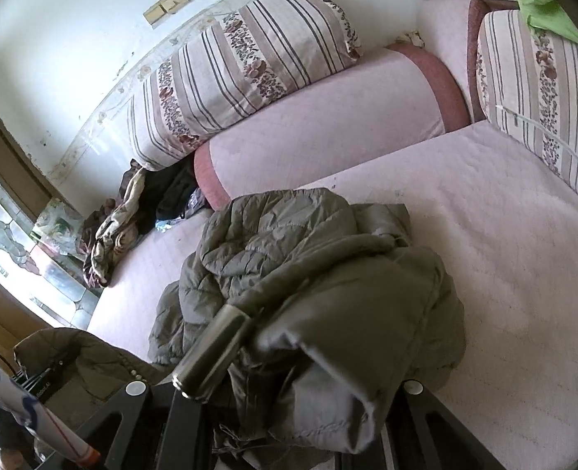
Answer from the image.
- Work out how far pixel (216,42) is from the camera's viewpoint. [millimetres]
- 548 millimetres
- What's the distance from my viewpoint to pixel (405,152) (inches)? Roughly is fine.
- 22 inches
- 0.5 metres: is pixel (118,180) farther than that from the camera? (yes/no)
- yes
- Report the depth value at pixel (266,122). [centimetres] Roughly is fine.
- 62 centimetres
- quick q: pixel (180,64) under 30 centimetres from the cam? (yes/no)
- no
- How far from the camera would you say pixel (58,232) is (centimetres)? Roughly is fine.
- 84 centimetres
